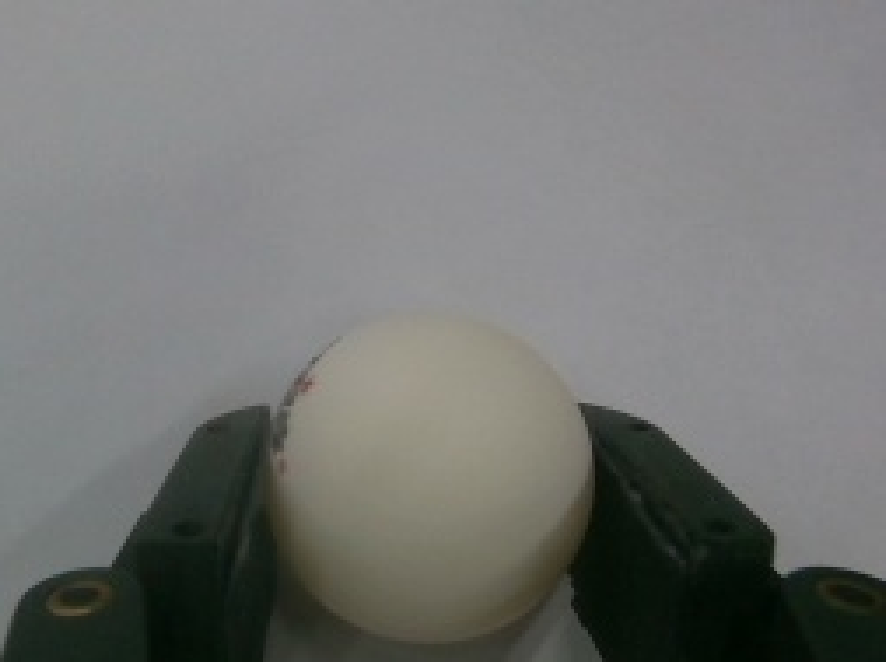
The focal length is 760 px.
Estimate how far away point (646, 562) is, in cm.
7.2
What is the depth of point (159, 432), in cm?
11.7
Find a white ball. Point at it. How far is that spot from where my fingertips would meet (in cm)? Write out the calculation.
Where the fingertips would meet: pixel (412, 471), depth ~ 11.4 cm
White ball: pixel (432, 453), depth ~ 6.8 cm
Ahead = object depth - fingertip depth = 6.8 - 11.4 = -4.6 cm
Right of the fingertips ~ -0.2 cm
Down from the fingertips ~ -0.5 cm
Total distance = sqrt(ahead**2 + right**2 + down**2) = sqrt((-4.6)**2 + (-0.2)**2 + (-0.5)**2) = 4.6 cm
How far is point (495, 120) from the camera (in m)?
0.157
